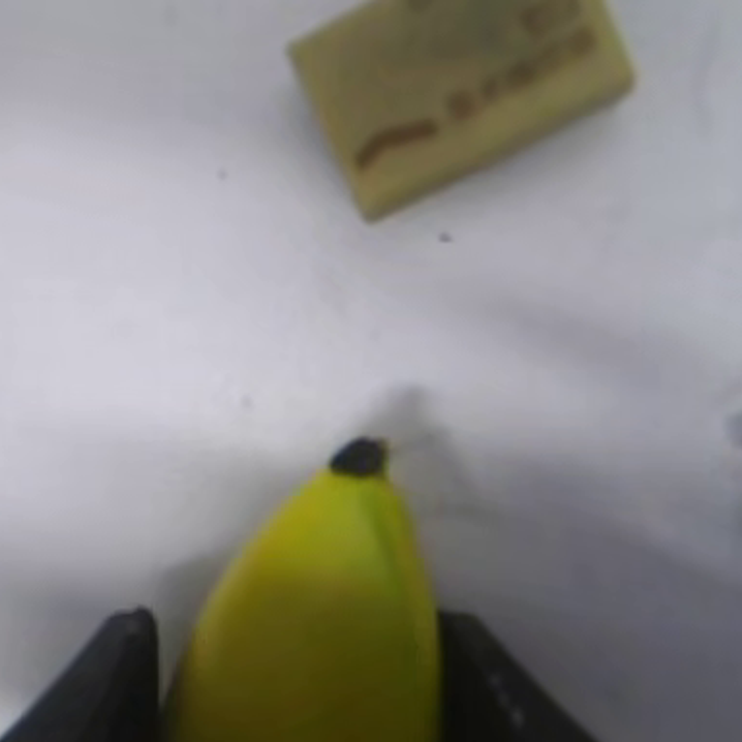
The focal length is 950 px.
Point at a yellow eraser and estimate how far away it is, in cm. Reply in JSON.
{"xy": [427, 88], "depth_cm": 10.4}
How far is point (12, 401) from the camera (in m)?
0.13
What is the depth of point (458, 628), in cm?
11.2
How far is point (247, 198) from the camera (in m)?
0.12
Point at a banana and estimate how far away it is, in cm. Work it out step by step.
Pixel: (301, 725)
Endpoints: (174, 681), (439, 692)
Span in the image = √((439 - 174)² + (692 - 681)²) = 265 px
True span ≈ 2.9 cm
Depth = focal length × true span / span in the image = 950 × 2.9 / 265 = 10.4 cm
